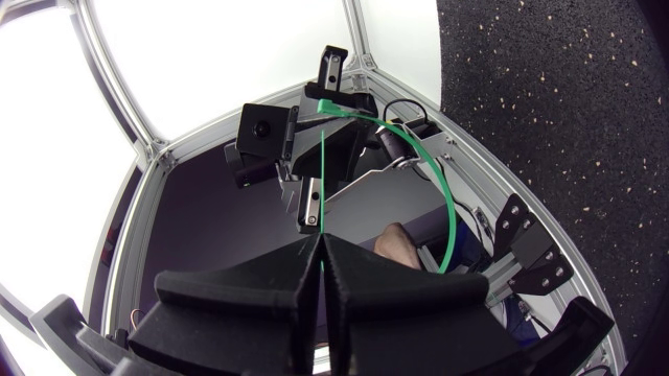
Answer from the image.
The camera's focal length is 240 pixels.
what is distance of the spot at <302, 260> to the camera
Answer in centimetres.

Around 6.6 centimetres.

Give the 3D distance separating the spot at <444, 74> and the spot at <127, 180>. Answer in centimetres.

Around 80.8 centimetres.

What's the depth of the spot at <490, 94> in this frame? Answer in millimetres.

Around 269 millimetres.

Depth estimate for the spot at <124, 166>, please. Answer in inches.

Around 19.7 inches.

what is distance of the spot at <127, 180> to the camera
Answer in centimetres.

Around 49.8 centimetres.

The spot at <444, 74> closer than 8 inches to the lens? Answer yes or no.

No.

